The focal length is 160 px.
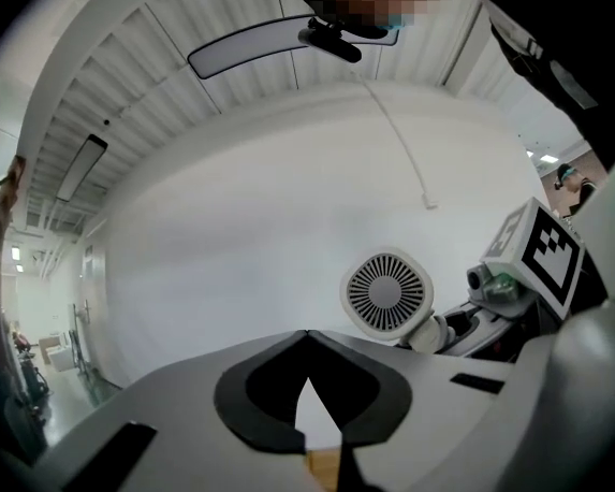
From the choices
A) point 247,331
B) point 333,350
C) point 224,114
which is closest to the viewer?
point 333,350

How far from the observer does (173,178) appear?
1094 mm

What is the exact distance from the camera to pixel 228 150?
40.80 inches

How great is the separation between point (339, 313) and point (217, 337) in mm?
742

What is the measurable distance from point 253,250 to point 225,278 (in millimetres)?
239

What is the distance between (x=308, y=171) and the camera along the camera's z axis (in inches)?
36.00

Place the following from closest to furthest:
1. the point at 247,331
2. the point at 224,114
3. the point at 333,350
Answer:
the point at 333,350, the point at 247,331, the point at 224,114

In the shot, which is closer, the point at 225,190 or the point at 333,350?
the point at 333,350

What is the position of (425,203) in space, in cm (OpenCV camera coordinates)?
(66.6, -24.5, 78.4)

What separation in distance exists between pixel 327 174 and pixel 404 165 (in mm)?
470

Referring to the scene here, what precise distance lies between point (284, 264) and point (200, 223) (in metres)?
0.656

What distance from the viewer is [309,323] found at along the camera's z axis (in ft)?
2.518

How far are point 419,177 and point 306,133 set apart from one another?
30.01 inches

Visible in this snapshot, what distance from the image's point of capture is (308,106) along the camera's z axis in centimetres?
99.7

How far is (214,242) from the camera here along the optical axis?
92.5cm

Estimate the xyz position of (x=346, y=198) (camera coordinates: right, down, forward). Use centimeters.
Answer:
(21.1, -26.3, 85.8)

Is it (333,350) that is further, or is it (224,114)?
(224,114)

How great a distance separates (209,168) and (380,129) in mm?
1226

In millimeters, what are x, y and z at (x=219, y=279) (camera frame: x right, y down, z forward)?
(-522, 198, 881)

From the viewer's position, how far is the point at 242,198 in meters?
0.950

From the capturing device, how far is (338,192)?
86.8 centimetres

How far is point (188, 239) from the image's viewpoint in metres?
0.961

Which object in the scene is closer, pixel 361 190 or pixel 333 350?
pixel 333 350
